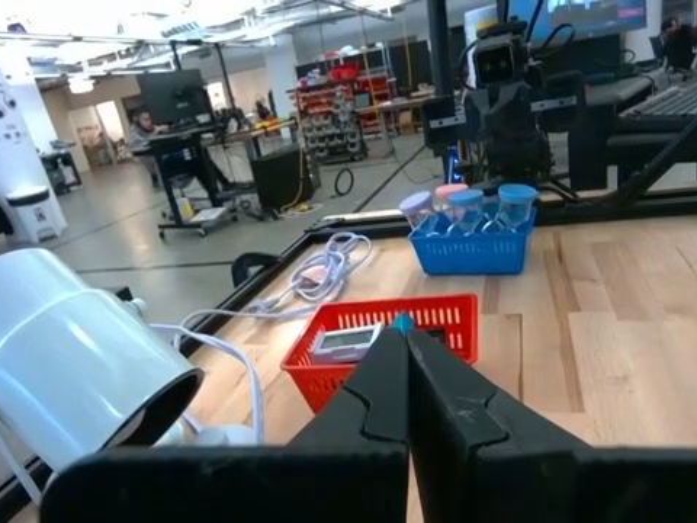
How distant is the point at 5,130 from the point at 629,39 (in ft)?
16.447

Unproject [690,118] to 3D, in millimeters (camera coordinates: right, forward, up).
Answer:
(630, 837, 264)

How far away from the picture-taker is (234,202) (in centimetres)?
465.0

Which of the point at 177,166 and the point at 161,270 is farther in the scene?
the point at 177,166

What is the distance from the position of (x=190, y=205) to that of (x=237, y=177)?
570mm

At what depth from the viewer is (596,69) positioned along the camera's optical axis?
1.160 meters

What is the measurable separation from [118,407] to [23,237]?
5.238m

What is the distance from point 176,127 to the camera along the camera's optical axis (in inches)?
150.18

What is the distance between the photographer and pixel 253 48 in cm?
499.9

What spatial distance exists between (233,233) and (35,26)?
2720 mm

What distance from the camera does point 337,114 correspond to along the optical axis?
16.204ft

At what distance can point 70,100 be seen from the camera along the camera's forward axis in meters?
5.033

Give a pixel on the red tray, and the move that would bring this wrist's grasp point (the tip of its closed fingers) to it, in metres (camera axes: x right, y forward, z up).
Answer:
[446,314], offset (0.076, 0.322, -0.029)

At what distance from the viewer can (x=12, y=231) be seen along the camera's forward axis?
177.88 inches

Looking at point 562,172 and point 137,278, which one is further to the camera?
point 137,278

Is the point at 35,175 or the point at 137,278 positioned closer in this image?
the point at 137,278

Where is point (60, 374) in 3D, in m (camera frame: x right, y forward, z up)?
(-0.179, 0.295, -0.070)

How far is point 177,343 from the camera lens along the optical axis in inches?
20.61
